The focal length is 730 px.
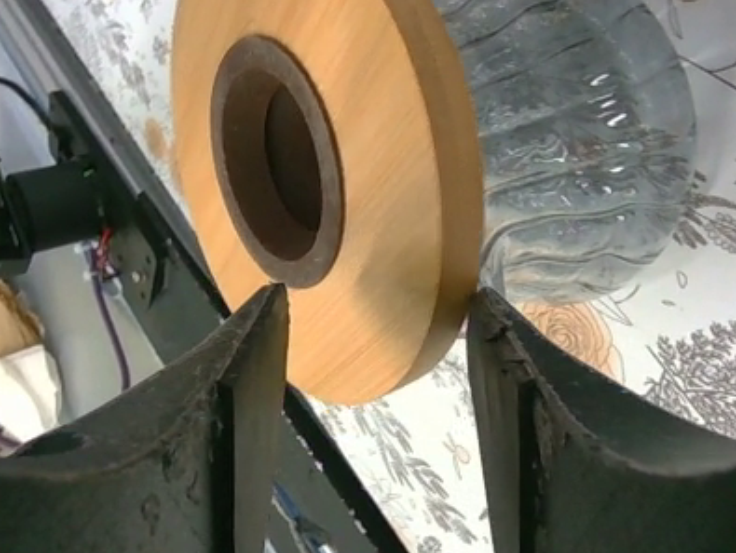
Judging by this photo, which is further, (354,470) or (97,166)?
(97,166)

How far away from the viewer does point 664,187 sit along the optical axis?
214 millimetres

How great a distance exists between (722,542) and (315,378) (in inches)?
5.80

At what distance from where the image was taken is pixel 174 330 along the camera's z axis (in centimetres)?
54.4

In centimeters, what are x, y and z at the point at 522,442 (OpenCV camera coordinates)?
(1.9, 2.0, 9.2)

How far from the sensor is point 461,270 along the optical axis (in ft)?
0.45

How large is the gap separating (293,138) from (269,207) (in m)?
0.02

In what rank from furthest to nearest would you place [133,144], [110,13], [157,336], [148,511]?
[157,336]
[133,144]
[110,13]
[148,511]

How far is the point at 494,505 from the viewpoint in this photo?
0.387ft

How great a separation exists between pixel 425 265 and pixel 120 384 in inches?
23.93

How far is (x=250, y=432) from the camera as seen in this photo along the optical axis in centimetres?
10.9

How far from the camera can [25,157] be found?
734mm

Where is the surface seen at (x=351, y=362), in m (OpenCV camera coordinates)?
(-0.004, 0.020, 0.173)

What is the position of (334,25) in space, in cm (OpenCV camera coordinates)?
(-0.7, -4.9, 14.0)

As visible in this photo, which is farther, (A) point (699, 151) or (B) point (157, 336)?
(B) point (157, 336)

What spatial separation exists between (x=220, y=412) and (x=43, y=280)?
2.570 feet

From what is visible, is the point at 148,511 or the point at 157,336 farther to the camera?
the point at 157,336

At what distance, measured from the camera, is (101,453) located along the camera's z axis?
73 mm

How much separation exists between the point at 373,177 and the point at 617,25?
10.9cm

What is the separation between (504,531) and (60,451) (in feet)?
0.21

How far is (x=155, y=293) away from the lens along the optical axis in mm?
546

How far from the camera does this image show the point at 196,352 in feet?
0.36

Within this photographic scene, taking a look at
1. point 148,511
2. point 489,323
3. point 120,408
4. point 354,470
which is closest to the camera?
point 148,511
